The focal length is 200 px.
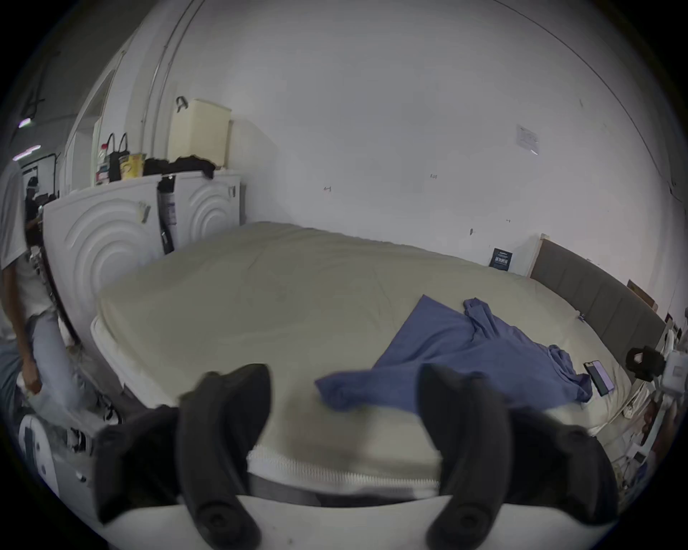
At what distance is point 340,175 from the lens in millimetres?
1173

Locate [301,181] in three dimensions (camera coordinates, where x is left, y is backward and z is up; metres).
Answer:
(0.279, -1.229, 0.620)

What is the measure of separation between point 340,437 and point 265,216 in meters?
1.43

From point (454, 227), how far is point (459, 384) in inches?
52.38

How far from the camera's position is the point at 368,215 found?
1246 mm

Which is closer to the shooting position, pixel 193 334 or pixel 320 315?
pixel 193 334

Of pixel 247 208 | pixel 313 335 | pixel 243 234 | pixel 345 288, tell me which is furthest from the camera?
pixel 247 208

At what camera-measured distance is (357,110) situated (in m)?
0.98

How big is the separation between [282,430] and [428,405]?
9.46 inches

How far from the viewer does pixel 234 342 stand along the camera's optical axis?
350mm

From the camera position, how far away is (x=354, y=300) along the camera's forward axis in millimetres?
553

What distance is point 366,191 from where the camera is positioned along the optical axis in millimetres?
1186

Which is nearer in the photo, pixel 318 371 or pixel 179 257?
pixel 318 371

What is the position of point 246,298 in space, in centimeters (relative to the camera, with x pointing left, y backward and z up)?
(25.1, -48.4, -5.8)

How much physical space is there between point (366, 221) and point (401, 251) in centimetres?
34.3

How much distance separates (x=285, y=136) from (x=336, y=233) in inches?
30.03

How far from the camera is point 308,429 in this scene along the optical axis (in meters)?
0.23

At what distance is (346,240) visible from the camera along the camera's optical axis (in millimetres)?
1080

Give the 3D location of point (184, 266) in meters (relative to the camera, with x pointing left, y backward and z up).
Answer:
(0.558, -0.568, 0.033)

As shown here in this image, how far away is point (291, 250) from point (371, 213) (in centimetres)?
63.2

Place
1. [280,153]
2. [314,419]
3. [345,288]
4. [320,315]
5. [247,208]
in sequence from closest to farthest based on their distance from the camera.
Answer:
[314,419] → [320,315] → [345,288] → [280,153] → [247,208]

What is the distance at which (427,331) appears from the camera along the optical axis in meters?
0.46
